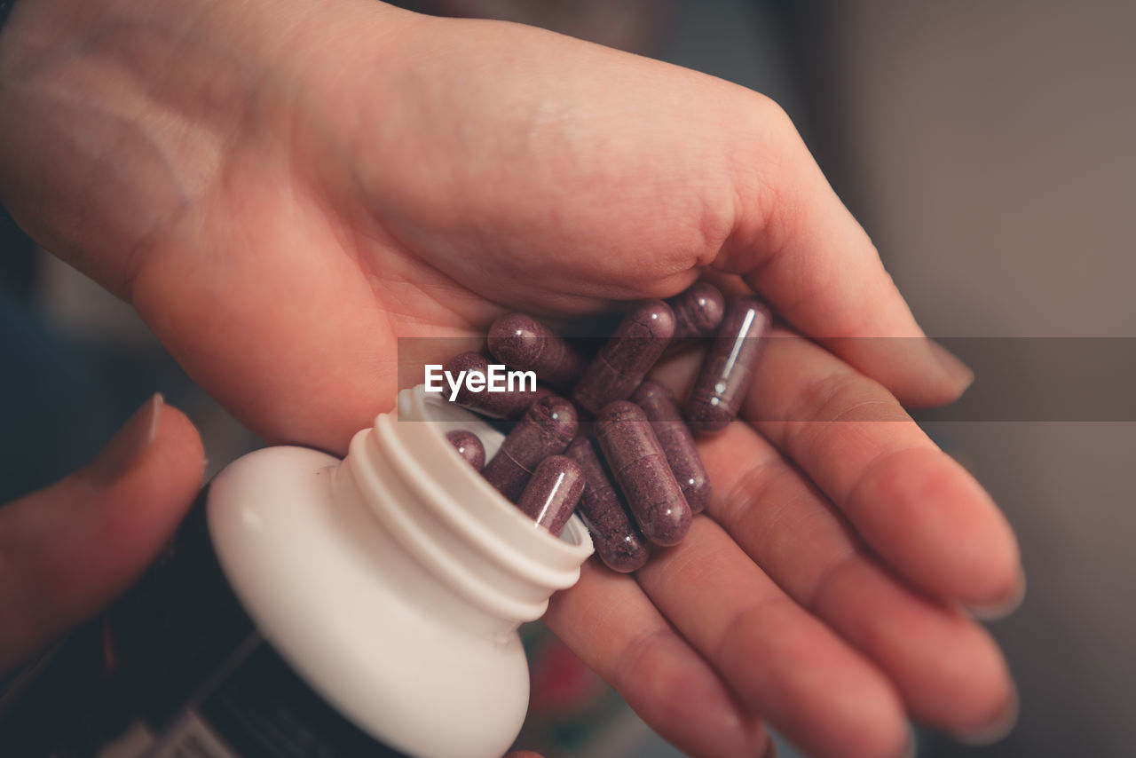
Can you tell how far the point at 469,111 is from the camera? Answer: 11.4 cm
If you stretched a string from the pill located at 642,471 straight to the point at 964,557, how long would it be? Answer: 4.4 cm
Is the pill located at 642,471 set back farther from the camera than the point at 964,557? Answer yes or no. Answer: yes
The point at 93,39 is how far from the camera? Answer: 11.9 cm
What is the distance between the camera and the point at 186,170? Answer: 11.7 cm
